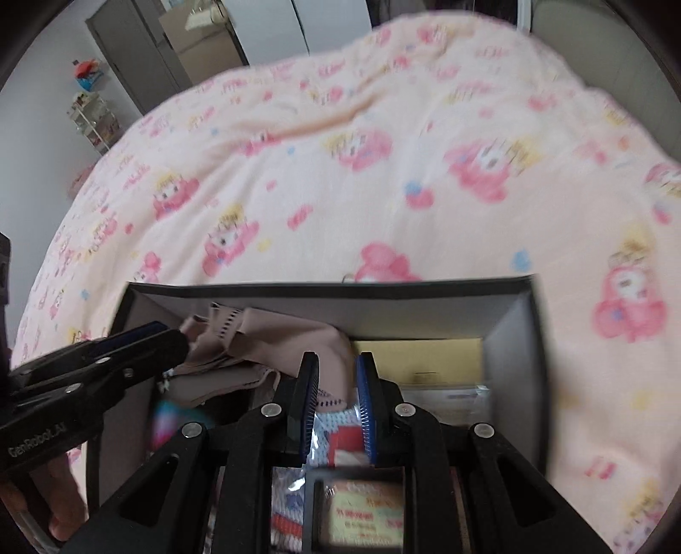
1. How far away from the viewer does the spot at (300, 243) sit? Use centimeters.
Maybe 25.0 centimeters.
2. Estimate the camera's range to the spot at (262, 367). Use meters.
Approximately 0.167 meters.
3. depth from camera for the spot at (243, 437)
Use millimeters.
Its depth is about 64 millimeters.
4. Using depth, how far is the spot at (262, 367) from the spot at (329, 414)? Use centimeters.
Roughly 5.5 centimeters.
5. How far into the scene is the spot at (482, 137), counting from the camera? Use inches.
Around 8.2 inches.
